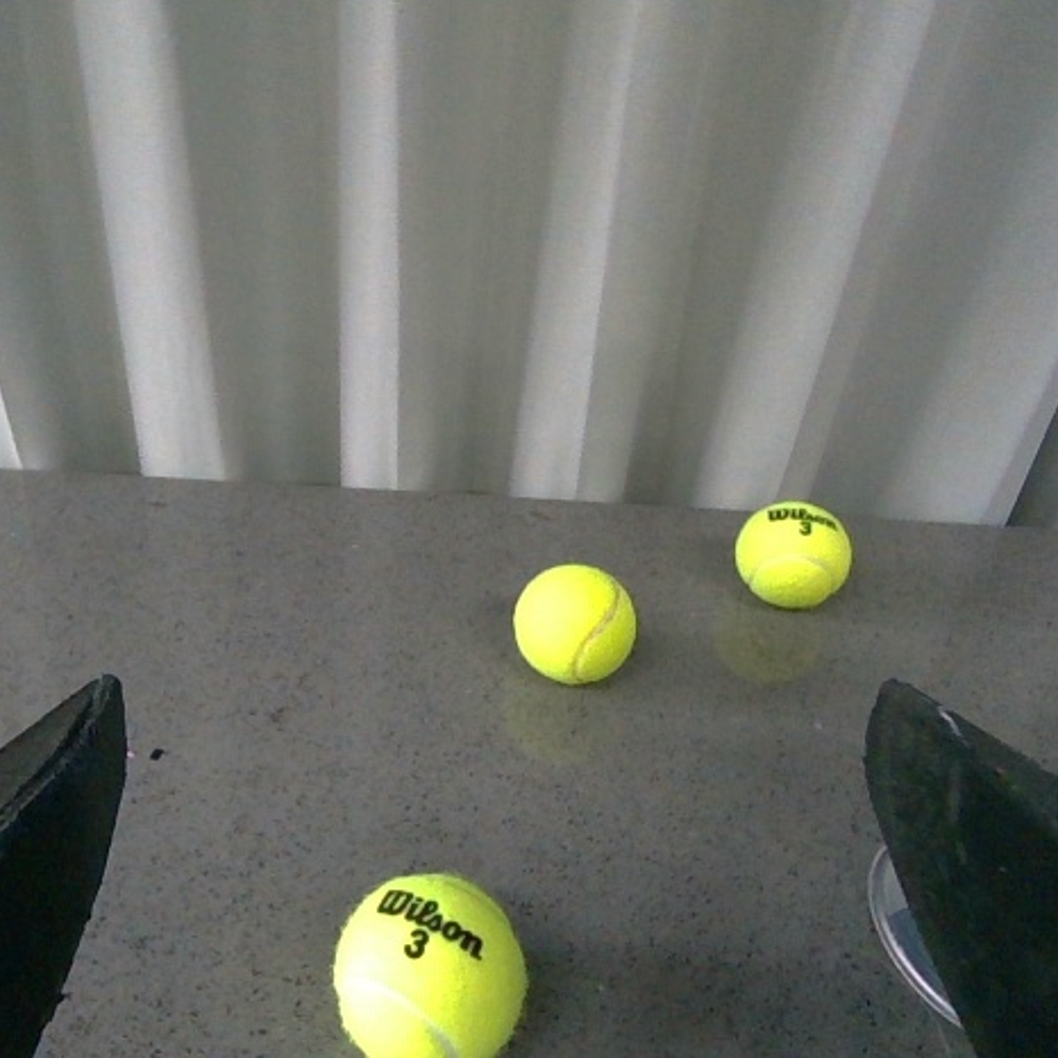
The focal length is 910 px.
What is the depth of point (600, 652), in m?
0.48
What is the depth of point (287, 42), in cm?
53.9
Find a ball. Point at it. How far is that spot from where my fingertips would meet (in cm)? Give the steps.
Where the fingertips would meet: pixel (484, 717), depth ≈ 10.2 cm
Ball: pixel (430, 956), depth ≈ 30.1 cm
Ahead = object depth − fingertip depth = 30.1 − 10.2 = 19.9 cm
Right of the fingertips ≈ -0.1 cm
Down from the fingertips ≈ 12.2 cm
Total distance = √(ahead² + right² + down²) = √(19.9² + (-0.1)² + 12.2²) = 23.3 cm
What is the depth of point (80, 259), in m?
0.63
